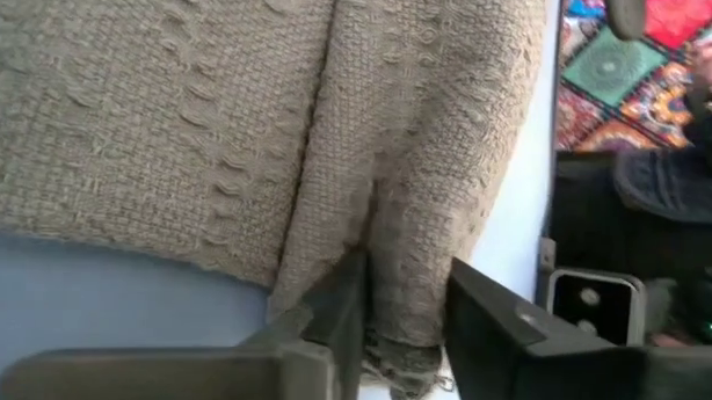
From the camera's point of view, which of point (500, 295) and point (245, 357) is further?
point (500, 295)

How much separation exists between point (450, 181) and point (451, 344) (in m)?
0.040

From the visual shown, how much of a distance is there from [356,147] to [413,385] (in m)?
0.067

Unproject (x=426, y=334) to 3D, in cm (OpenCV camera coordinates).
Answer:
(1.7, 3.3, 9.1)

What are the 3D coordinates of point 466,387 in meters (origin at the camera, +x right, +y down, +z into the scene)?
(0.024, 0.040, 0.079)

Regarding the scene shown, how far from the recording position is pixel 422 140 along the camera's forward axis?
0.103 m

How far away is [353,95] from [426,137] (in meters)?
0.025

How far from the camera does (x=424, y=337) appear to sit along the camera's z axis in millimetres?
91

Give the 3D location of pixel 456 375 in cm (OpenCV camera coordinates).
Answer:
(2.3, 4.1, 8.6)

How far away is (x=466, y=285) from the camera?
82mm

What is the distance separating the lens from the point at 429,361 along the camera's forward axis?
93 mm

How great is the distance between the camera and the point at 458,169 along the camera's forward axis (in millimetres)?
98

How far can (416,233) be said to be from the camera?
0.094 meters

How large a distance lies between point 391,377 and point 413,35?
0.095 m

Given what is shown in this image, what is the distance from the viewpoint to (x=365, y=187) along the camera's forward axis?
0.110 metres

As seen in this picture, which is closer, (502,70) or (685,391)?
(685,391)

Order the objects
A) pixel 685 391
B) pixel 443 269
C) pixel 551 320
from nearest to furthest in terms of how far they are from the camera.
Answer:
pixel 685 391 → pixel 551 320 → pixel 443 269

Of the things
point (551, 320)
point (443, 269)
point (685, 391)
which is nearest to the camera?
point (685, 391)

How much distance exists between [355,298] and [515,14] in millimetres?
85

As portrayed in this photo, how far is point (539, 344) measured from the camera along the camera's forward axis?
0.186 ft

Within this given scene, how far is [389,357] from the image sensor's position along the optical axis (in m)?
0.096

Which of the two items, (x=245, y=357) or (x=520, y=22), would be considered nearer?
(x=245, y=357)

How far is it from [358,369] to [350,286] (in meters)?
0.026
